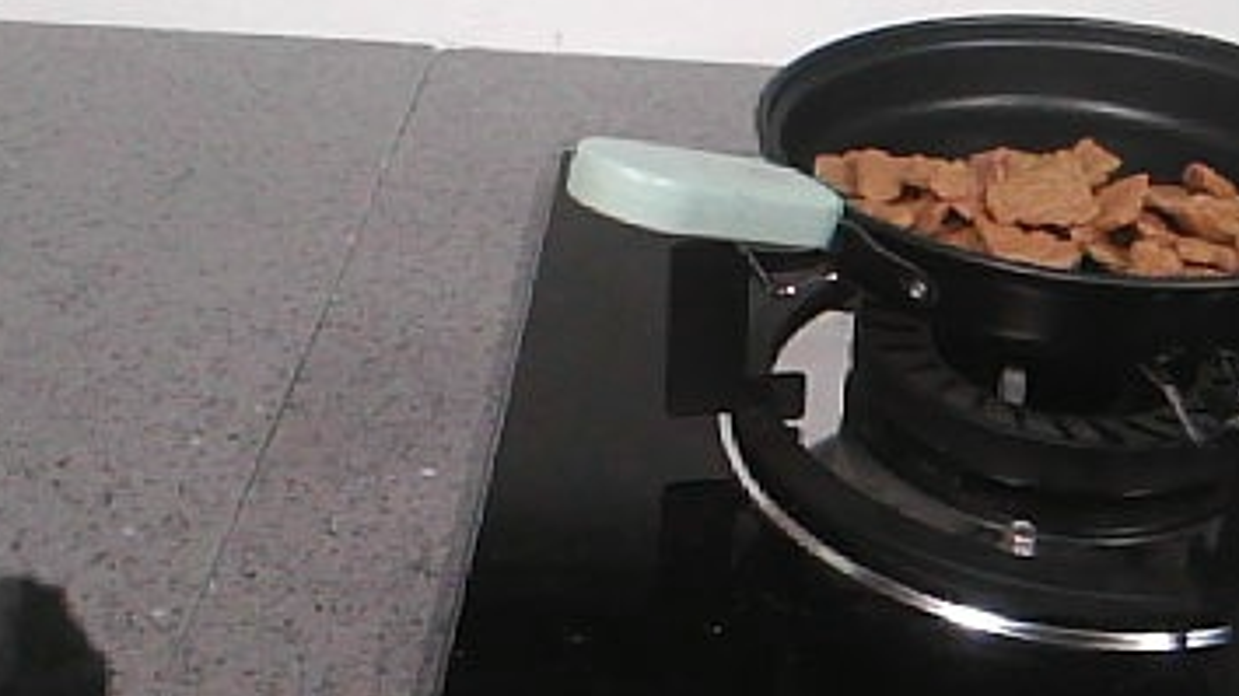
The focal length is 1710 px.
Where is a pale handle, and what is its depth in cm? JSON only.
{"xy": [670, 190], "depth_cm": 32.8}
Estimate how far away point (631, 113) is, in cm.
64.7
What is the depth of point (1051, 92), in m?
0.497
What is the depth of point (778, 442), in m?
0.432
